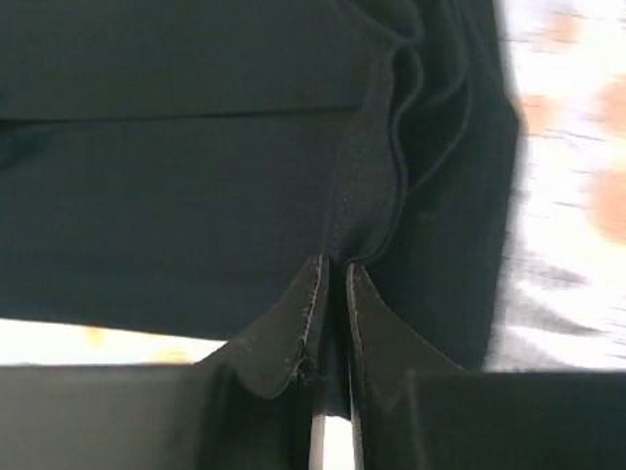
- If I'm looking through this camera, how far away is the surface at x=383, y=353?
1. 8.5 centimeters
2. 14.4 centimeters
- 1
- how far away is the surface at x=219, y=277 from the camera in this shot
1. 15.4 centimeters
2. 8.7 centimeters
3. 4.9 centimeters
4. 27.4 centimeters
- 4
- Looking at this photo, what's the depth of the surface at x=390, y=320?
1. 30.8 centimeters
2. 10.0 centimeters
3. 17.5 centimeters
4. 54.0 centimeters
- 2
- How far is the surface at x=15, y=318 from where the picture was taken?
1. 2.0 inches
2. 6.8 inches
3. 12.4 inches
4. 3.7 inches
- 3
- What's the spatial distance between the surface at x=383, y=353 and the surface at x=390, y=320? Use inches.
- 0.6 inches
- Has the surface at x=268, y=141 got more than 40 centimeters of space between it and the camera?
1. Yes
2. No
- 2
